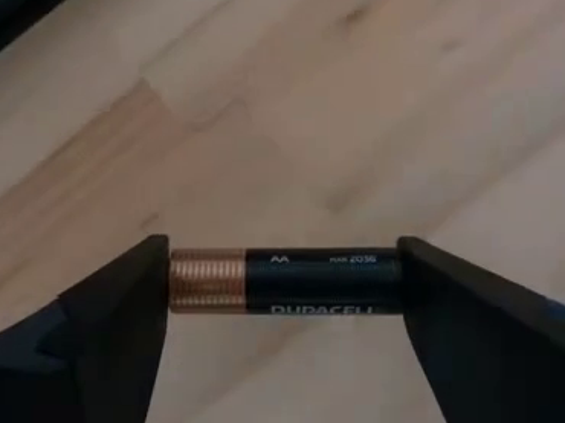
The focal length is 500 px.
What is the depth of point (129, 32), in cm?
15.9
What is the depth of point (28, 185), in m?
0.159
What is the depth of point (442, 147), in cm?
14.6
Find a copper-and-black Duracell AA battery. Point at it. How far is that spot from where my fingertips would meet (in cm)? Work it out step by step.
Where the fingertips would meet: at (281, 257), depth ≈ 11.0 cm
Copper-and-black Duracell AA battery: at (287, 283), depth ≈ 9.8 cm
Forward = object depth − fingertip depth = 9.8 − 11.0 = -1.2 cm
Right of the fingertips ≈ 0.0 cm
Down from the fingertips ≈ 0.3 cm
Straight-line distance = √(forward² + right² + down²) = √((-1.2)² + 0.0² + 0.3²) = 1.2 cm
